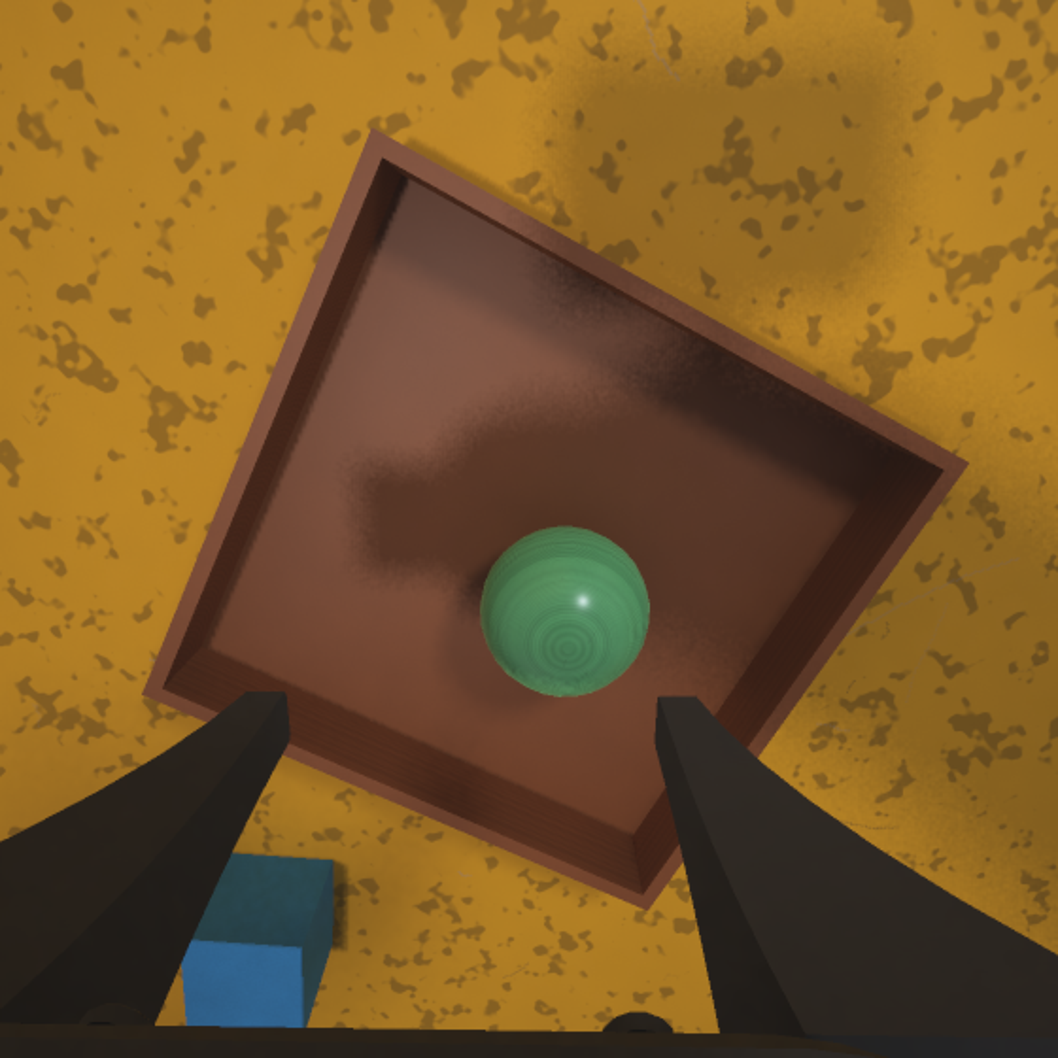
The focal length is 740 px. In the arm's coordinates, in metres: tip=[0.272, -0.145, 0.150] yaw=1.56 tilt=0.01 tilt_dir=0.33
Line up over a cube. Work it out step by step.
Cube: pixel (261, 943)
Spot straight below the gripper: (497, 536)
Offset right in the image ≈ -0.068 m
Offset up in the image ≈ -0.116 m
Image right, in the arm's axes = (cos(yaw), sin(yaw)) = (cos(1.56), sin(1.56)) = (0.011, 1.000)
Image up, in the arm's axes = (-sin(yaw), cos(yaw)) = (-1.000, 0.011)
Move = offset right × image right + offset up × image up = -0.068 × (0.011, 1.000) + (-0.116) × (-1.000, 0.011) = (0.115, -0.069) m
Goal = tip + move = (0.272, -0.145) + (0.115, -0.069) = (0.387, -0.214) m
Distance to move = √(0.115² + (-0.069)²) = 0.134 m
Lined up before moving (within 0.02 m)? 0.134 ≥ 0.02, so no
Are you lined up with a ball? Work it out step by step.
Ball: pixel (565, 611)
Spot straight below the gripper: (497, 536)
Offset right in the image ≈ 0.018 m
Offset up in the image ≈ -0.004 m
Image right, in the arm's axes = (cos(yaw), sin(yaw)) = (cos(1.56), sin(1.56)) = (0.011, 1.000)
Image up, in the arm's axes = (-sin(yaw), cos(yaw)) = (-1.000, 0.011)
Move = offset right × image right + offset up × image up = 0.018 × (0.011, 1.000) + (-0.004) × (-1.000, 0.011) = (0.004, 0.018) m
Goal = tip + move = (0.272, -0.145) + (0.004, 0.018) = (0.276, -0.127) m
Distance to move = √(0.004² + 0.018²) = 0.018 m
Lined up (within 0.02 m)? 0.018 < 0.02, so yes
